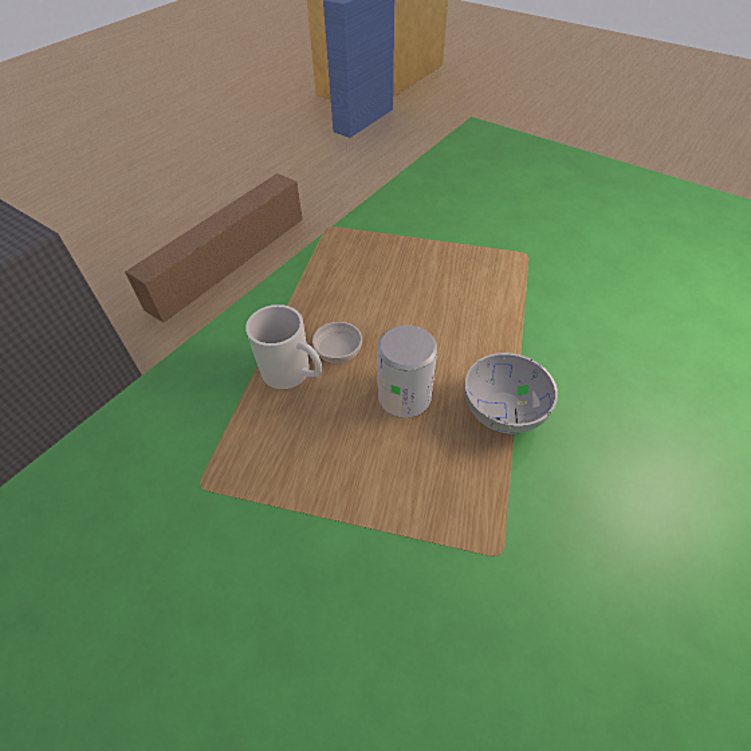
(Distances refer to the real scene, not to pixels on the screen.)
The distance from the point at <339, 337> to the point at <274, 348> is 6 inches.
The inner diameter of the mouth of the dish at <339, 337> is 3 inches.
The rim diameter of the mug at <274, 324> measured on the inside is 3 inches.
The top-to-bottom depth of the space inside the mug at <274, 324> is 4 inches.
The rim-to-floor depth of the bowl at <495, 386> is 2 inches.
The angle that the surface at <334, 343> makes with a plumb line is 90°.
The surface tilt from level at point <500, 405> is 0°.
